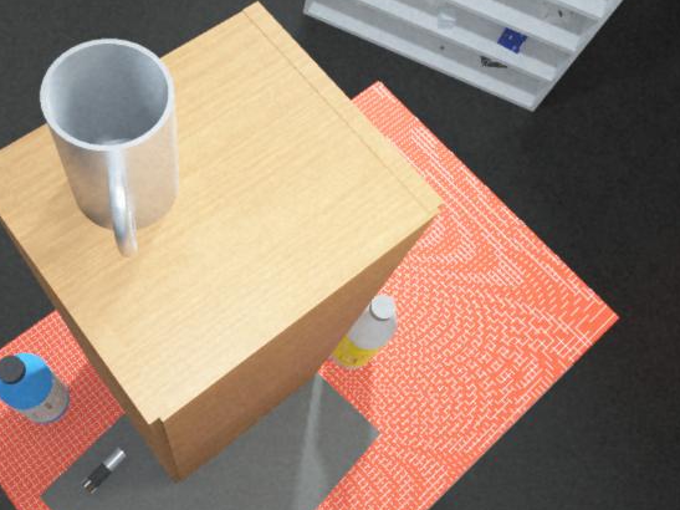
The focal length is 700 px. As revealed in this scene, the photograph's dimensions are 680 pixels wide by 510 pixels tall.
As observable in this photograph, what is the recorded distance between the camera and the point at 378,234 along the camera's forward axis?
1.572 ft

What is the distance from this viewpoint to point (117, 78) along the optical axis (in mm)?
403

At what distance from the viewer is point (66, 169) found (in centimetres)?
39.2

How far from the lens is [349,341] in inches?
36.31

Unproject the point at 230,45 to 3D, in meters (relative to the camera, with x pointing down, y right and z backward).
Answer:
(-0.155, -0.081, -0.513)

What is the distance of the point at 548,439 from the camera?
1.992 m

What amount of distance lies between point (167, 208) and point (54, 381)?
48.5 centimetres

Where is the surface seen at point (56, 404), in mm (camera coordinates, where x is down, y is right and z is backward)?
(193, -362, -872)

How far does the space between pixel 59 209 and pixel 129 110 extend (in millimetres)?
81

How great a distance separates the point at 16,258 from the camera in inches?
74.20

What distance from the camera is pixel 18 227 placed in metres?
0.433

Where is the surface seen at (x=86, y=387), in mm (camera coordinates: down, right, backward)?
(184, -350, -946)

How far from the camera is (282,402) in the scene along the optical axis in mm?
992

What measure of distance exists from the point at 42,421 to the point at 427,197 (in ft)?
2.153

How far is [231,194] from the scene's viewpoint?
0.470m

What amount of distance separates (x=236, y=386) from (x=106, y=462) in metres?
0.488
